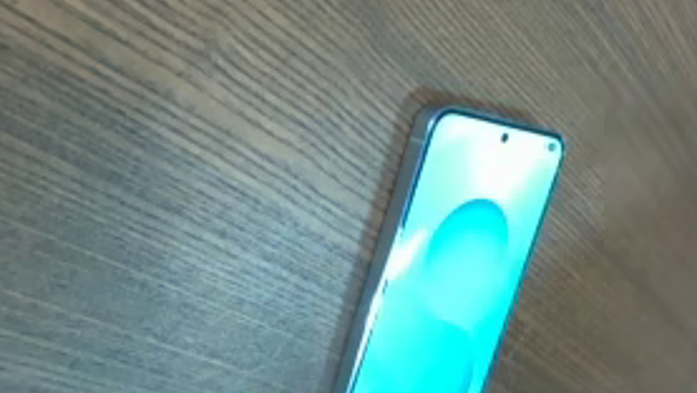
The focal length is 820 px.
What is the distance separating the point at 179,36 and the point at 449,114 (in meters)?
0.09

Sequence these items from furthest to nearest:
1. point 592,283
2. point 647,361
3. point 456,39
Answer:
1. point 647,361
2. point 592,283
3. point 456,39

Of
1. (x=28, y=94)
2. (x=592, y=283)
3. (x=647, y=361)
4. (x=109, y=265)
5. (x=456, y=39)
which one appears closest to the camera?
(x=28, y=94)

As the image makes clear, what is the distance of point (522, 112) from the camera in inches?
11.00

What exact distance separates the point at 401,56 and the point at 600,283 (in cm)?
16.6

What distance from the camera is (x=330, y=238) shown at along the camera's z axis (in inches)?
9.40

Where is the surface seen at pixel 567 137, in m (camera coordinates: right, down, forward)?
(0.078, -0.021, 0.303)

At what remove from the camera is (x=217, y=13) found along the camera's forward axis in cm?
19.1

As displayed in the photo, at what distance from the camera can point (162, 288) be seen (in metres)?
0.20

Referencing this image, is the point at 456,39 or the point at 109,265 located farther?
the point at 456,39

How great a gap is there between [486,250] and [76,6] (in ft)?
0.52

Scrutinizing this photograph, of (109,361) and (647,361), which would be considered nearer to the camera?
(109,361)

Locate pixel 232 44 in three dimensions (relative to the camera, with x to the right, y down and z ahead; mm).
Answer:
(-28, -37, 196)

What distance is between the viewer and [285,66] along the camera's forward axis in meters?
0.21

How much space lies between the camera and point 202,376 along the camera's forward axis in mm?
222

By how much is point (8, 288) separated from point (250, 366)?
0.08m

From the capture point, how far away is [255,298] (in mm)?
226

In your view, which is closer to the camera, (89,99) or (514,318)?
(89,99)

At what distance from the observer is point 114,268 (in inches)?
7.61

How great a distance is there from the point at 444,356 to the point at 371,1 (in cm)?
12.4

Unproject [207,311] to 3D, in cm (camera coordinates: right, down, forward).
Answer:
(-3.8, 3.1, 21.7)

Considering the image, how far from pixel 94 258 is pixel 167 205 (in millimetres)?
22

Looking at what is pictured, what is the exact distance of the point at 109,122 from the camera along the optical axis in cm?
18.1
